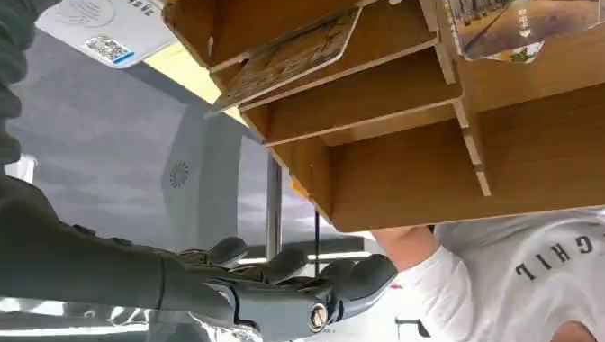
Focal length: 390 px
Along the viewing direction, how far away is the surface at column 485, row 1? (in m) Answer in a sentence.
The camera is 0.171 meters from the surface at column 485, row 1.
What distance is the surface at column 482, row 279 from the camera at? (in m) Answer in a sentence.
That's 0.740 meters.
Which is closest to the camera between the surface at column 478, row 53 and the surface at column 208, row 147? Answer in a sentence.
The surface at column 478, row 53 is closer to the camera.
Less than 0.4 meters between the lens and the cards at column 530, row 4?
yes
the depth at the surface at column 352, row 197? (in m) Tell me briefly.
Roughly 0.244 meters from the viewpoint.
Estimate how far from the lens the surface at column 161, row 33 is. (in m) Answer in a sentence.
I'd say 0.225 meters.
Guess how far the surface at column 573, row 260 is from the lens. (in m) Tell me briefly.
Approximately 0.744 meters.
Give the 3D distance separating the surface at column 161, row 33 and the cards at column 530, row 4. (in m) Tell me briefly.
Best guess: 0.187 meters.
